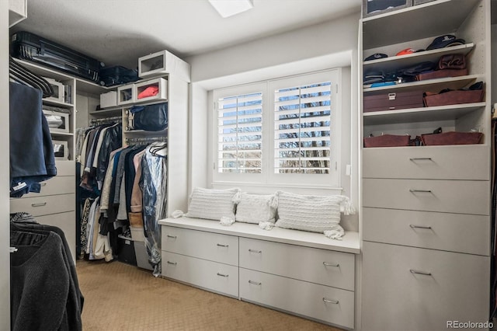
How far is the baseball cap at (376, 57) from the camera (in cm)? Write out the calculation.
Opposite edges: (364, 60), (388, 55)
Real size ~ 18.0 cm
Size in pixels = sqrt((388 - 364)**2 + (60 - 55)**2) = 25 px
Focal length ~ 240 px
Distance = focal length * real size / size in pixels = 240 * 18.0 / 25 = 172.8 cm
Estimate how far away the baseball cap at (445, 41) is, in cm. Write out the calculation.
Opposite edges: (426, 48), (465, 41)
Real size ~ 27.0 cm
Size in pixels = sqrt((465 - 426)**2 + (48 - 41)**2) = 40 px
Distance = focal length * real size / size in pixels = 240 * 27.0 / 40 = 162.0 cm
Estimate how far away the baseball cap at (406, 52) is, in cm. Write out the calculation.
Opposite edges: (395, 54), (415, 50)
Real size ~ 14.5 cm
Size in pixels = sqrt((415 - 395)**2 + (54 - 50)**2) = 20 px
Distance = focal length * real size / size in pixels = 240 * 14.5 / 20 = 174.0 cm
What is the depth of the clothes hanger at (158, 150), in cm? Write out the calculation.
Opposite edges: (146, 150), (167, 150)
Real size ~ 22.8 cm
Size in pixels = 167 - 146 = 21 px
Distance = focal length * real size / size in pixels = 240 * 22.8 / 21 = 260.6 cm
